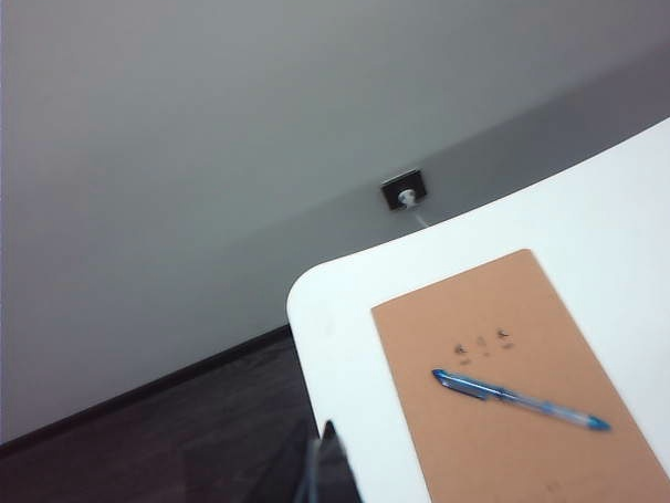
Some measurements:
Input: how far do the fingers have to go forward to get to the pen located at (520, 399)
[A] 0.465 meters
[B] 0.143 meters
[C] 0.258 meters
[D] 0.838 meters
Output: C
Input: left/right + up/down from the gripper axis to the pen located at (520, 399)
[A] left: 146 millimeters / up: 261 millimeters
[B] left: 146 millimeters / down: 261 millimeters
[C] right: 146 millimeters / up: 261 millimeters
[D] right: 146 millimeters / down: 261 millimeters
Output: D
